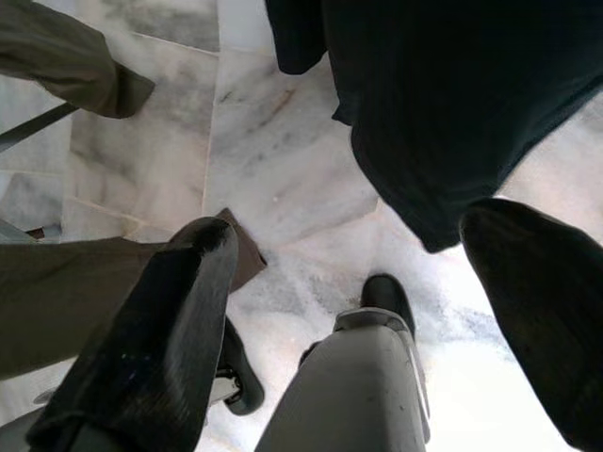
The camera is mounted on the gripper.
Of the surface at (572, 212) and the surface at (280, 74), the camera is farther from the surface at (280, 74).
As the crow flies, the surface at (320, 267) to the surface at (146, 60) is 19.8 inches.
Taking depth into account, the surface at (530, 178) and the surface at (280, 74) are 16.7 inches apart.
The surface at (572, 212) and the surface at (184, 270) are 24.5 inches apart.
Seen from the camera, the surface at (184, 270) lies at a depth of 2.6 inches.
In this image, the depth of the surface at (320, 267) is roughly 24.5 inches.
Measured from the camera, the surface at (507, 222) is 3.3 inches away.
